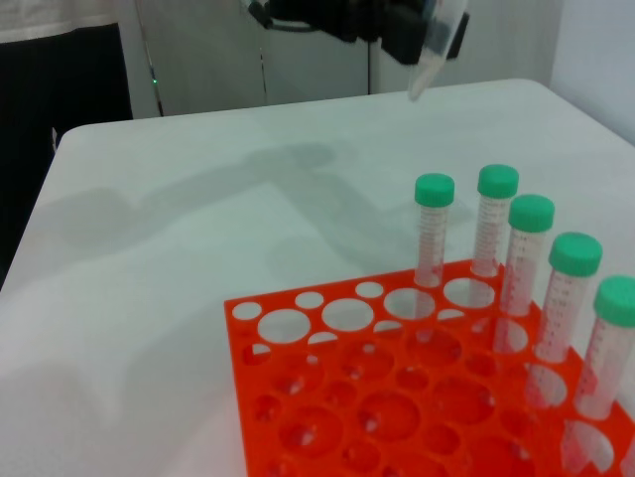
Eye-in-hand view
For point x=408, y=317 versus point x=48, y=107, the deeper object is point x=48, y=107.
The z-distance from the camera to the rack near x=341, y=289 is 36.6 cm.
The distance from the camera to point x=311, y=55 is 202.7 cm.
